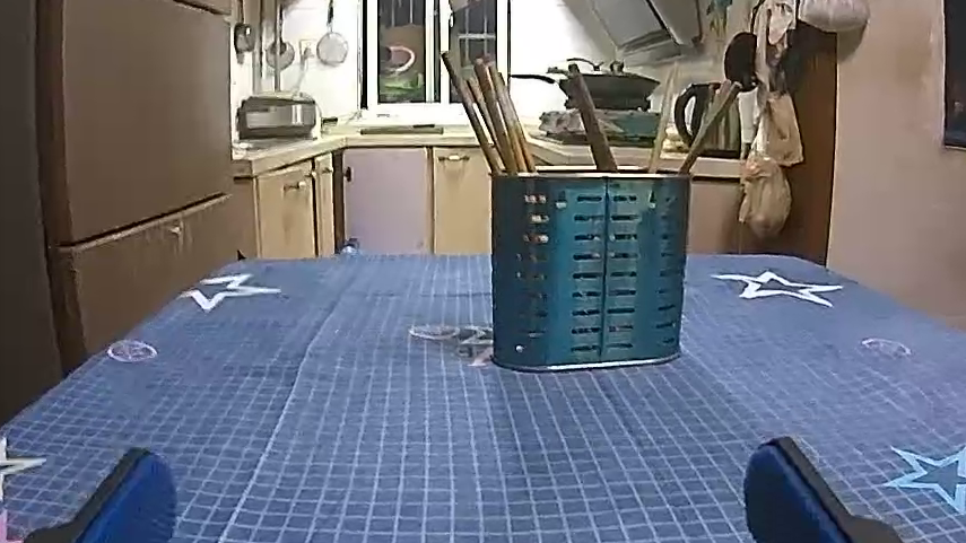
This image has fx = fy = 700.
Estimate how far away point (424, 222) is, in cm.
319.4
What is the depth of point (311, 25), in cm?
340.0
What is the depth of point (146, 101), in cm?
94.8
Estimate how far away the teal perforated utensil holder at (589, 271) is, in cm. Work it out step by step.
Real span ≈ 14.1 cm
Edges: (493, 270), (682, 270)
Span in the image = 682 - 493 = 189 px
Depth = focal length * real span / span in the image = 700 * 14.1 / 189 = 52.2 cm
